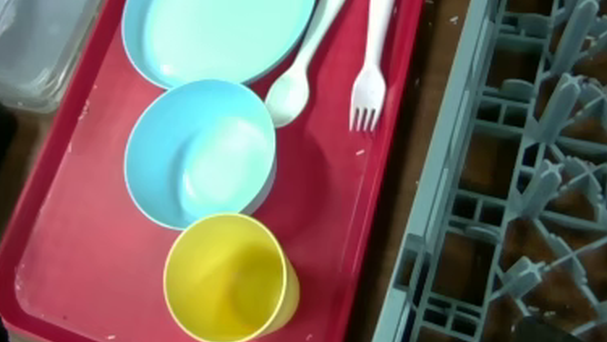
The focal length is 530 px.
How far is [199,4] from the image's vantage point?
481 millimetres

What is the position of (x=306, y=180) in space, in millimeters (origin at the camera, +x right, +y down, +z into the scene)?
(1, 7, 402)

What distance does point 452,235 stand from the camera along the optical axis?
365 mm

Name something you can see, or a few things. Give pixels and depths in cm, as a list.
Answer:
- spoon (290,94): 42.0 cm
- fork (374,36): 42.0 cm
- blue bowl (199,153): 42.7 cm
- yellow cup (224,281): 35.9 cm
- plate (217,2): 47.7 cm

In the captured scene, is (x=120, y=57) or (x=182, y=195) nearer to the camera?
(x=182, y=195)

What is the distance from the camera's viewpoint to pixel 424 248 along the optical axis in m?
0.292

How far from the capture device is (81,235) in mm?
432

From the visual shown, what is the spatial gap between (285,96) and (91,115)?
18.9 centimetres

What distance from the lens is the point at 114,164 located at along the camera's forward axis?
1.467ft

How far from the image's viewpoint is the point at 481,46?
32.1 centimetres

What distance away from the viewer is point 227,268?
1.183 ft

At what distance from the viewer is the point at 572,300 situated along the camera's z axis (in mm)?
337

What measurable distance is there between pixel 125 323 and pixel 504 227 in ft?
0.920

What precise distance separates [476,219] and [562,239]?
0.174 ft

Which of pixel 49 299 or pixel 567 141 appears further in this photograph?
pixel 49 299

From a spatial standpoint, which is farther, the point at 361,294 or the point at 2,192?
the point at 2,192

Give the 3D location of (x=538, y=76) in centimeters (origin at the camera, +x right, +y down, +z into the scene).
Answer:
(15.9, -6.5, 37.0)

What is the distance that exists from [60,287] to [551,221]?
0.369m
